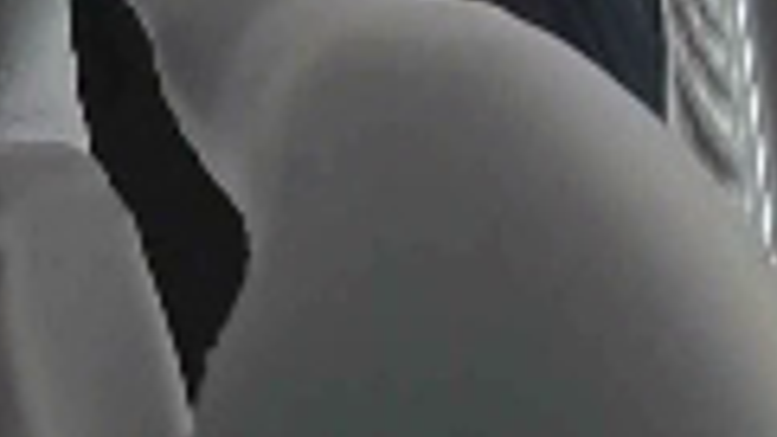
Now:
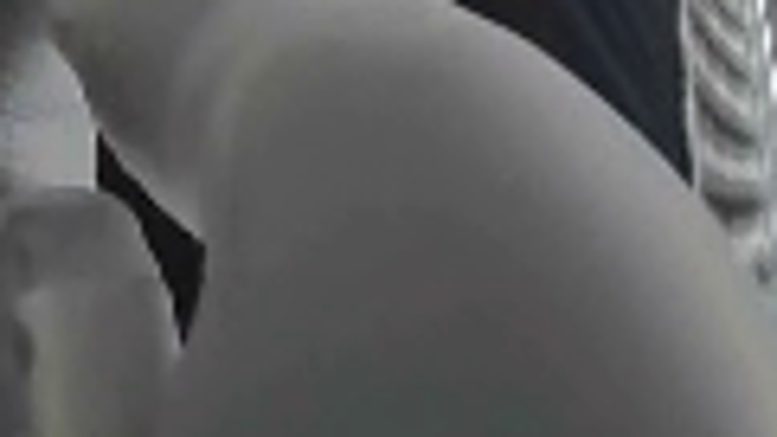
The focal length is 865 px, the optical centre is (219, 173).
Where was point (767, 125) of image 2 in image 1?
[749, 165]
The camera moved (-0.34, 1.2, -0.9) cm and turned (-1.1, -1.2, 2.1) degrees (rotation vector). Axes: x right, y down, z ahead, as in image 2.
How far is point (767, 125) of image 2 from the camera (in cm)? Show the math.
Match in image 1: (749, 165)
Lens distortion: too large to triangulate
Depth ≈ 167.4 cm
